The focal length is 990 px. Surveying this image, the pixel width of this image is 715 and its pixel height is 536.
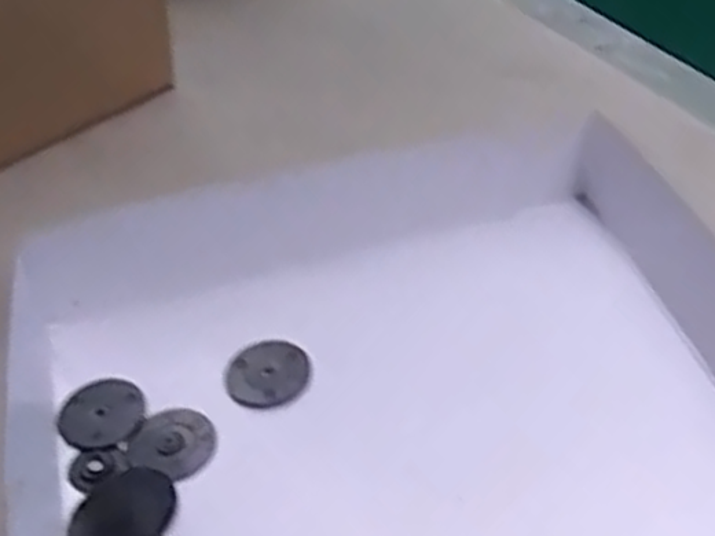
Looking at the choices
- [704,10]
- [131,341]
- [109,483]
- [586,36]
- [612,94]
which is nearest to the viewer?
[109,483]

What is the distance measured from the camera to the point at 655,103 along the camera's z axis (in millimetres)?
394

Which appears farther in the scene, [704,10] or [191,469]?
[704,10]

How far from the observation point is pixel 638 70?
16.77 inches

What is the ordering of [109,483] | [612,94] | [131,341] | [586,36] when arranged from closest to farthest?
1. [109,483]
2. [131,341]
3. [612,94]
4. [586,36]

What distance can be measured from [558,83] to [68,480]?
24.3 cm

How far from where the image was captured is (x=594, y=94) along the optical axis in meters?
0.397

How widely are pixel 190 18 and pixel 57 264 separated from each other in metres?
0.170

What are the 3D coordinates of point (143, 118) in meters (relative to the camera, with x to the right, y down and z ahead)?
(-0.091, -0.063, 0.423)

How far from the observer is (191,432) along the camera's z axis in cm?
30.5

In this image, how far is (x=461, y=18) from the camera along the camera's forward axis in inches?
17.93

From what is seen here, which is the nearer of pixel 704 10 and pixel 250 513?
pixel 250 513

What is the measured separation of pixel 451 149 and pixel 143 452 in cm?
15.0

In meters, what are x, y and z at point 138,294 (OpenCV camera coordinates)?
(-0.074, 0.009, 0.337)

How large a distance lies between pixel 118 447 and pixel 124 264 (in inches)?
2.42

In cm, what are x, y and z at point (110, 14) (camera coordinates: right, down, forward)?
(-10.4, -10.7, 41.9)

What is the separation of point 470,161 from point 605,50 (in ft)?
0.401

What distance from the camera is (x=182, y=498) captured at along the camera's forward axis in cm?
28.6

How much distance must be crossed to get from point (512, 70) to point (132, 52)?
169 millimetres

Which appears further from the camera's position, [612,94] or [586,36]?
[586,36]

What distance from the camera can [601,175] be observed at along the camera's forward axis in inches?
14.06

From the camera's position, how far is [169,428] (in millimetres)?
305

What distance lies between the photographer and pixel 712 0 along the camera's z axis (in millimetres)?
961
